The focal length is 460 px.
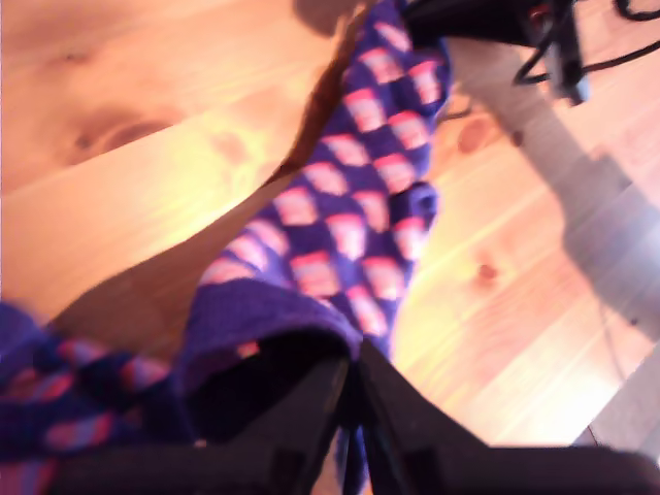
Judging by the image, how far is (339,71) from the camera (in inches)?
11.11

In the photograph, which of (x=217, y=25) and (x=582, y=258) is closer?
(x=217, y=25)

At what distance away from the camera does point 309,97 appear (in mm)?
272

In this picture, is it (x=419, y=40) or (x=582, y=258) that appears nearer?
(x=419, y=40)

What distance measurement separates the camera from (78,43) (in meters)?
0.220

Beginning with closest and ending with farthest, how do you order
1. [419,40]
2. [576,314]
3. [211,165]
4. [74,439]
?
[74,439] < [211,165] < [419,40] < [576,314]

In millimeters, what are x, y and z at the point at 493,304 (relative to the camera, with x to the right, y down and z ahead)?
(107, 34, 330)

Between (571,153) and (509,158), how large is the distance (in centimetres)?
6.8

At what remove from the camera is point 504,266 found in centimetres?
33.7

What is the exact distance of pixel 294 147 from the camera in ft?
0.876

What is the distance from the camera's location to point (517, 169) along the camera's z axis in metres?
0.346

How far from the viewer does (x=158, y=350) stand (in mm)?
231

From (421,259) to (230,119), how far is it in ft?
0.475

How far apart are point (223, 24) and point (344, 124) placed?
0.274 ft

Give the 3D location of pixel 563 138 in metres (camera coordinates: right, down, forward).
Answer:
(0.175, -0.093, 0.370)

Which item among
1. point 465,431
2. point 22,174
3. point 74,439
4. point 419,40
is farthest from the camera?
point 419,40

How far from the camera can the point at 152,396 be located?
21.1 cm

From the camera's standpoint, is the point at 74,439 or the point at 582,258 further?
the point at 582,258

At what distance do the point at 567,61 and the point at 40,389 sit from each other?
27.2cm

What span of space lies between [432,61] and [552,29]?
67 millimetres

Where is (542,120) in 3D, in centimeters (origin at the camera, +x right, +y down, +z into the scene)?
(15.5, -10.5, 36.0)

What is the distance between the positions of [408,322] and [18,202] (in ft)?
0.712

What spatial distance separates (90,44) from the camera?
0.730 ft
